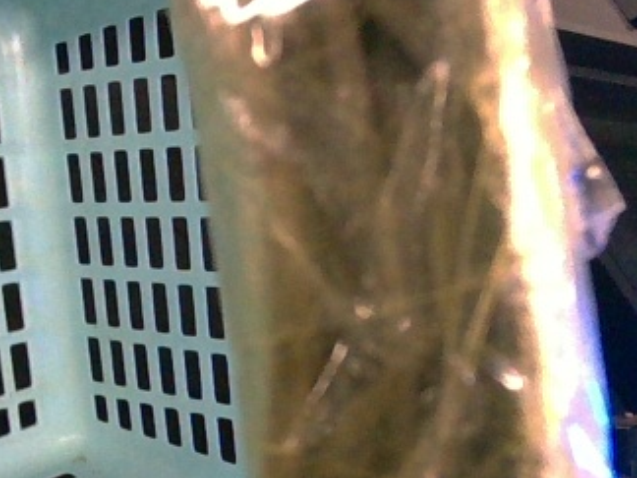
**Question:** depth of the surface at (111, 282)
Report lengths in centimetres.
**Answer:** 34.4 centimetres, roughly.

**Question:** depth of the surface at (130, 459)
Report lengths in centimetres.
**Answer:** 35.1 centimetres, roughly.

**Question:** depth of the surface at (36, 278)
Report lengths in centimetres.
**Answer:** 35.3 centimetres, roughly.

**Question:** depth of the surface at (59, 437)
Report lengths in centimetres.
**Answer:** 36.2 centimetres, roughly.

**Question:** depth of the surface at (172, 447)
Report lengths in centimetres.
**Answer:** 32.8 centimetres, roughly.

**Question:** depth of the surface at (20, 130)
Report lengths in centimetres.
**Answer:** 34.2 centimetres, roughly.

